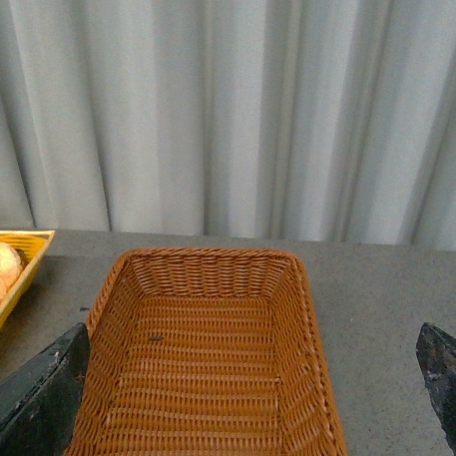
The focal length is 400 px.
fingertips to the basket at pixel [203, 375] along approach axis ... 8.7 inches
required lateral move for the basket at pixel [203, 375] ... left
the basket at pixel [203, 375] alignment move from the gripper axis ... 0.8 inches left and 10.4 inches down
